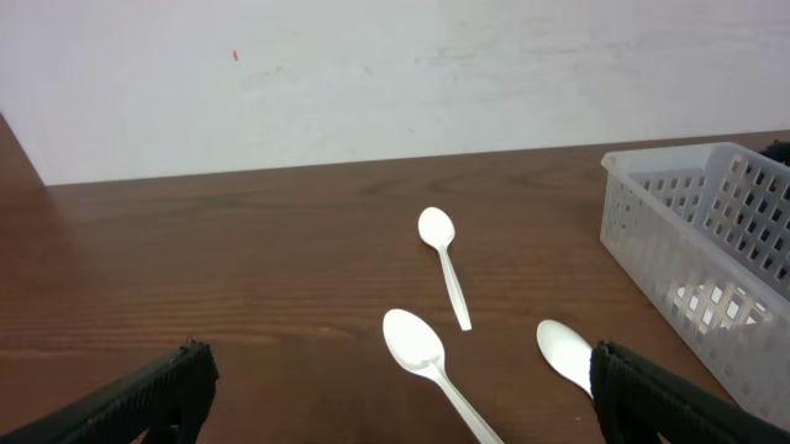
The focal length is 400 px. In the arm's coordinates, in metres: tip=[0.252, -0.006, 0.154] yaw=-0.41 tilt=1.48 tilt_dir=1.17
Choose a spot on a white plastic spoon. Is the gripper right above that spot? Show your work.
White plastic spoon: pixel (565, 350)
Going straight down, the gripper lands: below the picture
Error right in the picture ≈ 0.113 m
Error up in the picture ≈ 0.134 m
Picture right, in the arm's axes = (cos(yaw), sin(yaw)) = (cos(-0.41), sin(-0.41)) = (0.917, -0.399)
Picture up, in the arm's axes = (-sin(yaw), cos(yaw)) = (0.399, 0.917)
Move = error right * picture right + error up * picture up = 0.113 * (0.917, -0.399) + 0.134 * (0.399, 0.917) = (0.157, 0.078) m
Target = tip + move = (0.252, -0.006) + (0.157, 0.078) = (0.409, 0.072) m
Length of the move = sqrt(0.157^2 + 0.078^2) = 0.175 m
Lined up (within 0.02 m)? 0.175 >= 0.02, so no
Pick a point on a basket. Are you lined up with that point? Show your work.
Basket: pixel (673, 248)
Going straight down, the gripper lands: below the picture
Error right in the picture ≈ 0.194 m
Error up in the picture ≈ 0.171 m
Picture right, in the arm's axes = (cos(yaw), sin(yaw)) = (cos(-0.41), sin(-0.41)) = (0.917, -0.399)
Picture up, in the arm's axes = (-sin(yaw), cos(yaw)) = (0.399, 0.917)
Move = error right * picture right + error up * picture up = 0.194 * (0.917, -0.399) + 0.171 * (0.399, 0.917) = (0.246, 0.079) m
Target = tip + move = (0.252, -0.006) + (0.246, 0.079) = (0.498, 0.073) m
Length of the move = sqrt(0.246^2 + 0.079^2) = 0.258 m
Lined up (within 0.02 m)? 0.258 >= 0.02, so no
